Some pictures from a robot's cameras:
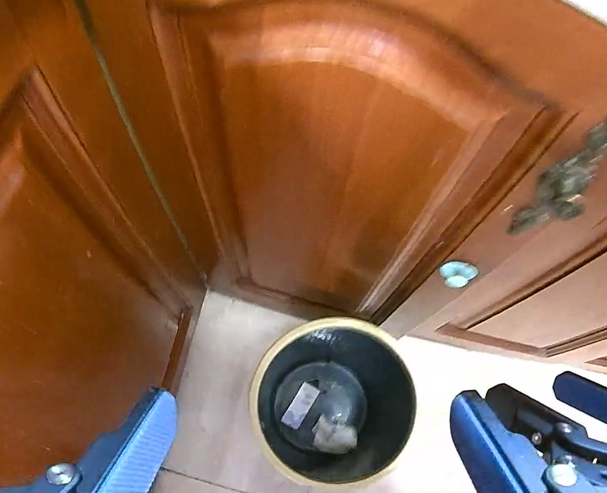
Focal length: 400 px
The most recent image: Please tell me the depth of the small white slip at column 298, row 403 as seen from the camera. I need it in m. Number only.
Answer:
0.675
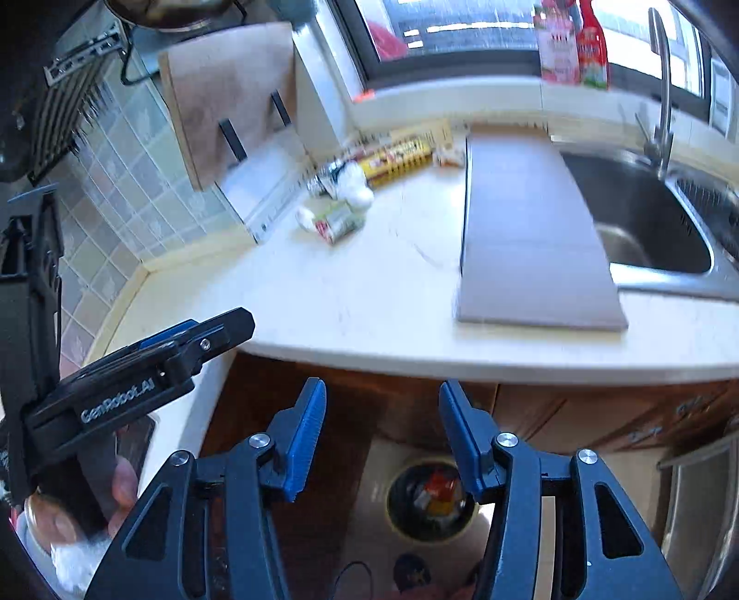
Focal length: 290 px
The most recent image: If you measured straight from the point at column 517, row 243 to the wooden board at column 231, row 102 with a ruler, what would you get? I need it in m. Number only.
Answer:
0.433
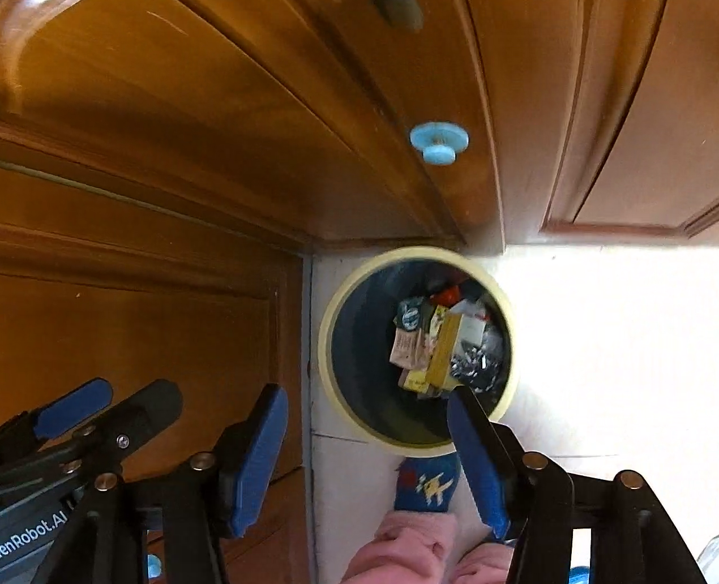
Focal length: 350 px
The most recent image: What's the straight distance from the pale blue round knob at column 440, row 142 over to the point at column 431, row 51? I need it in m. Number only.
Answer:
0.075
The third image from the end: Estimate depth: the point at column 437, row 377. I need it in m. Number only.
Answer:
0.749
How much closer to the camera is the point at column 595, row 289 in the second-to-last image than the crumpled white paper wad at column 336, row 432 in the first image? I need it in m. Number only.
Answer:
0.438
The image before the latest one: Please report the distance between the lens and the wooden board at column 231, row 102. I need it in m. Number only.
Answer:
0.287
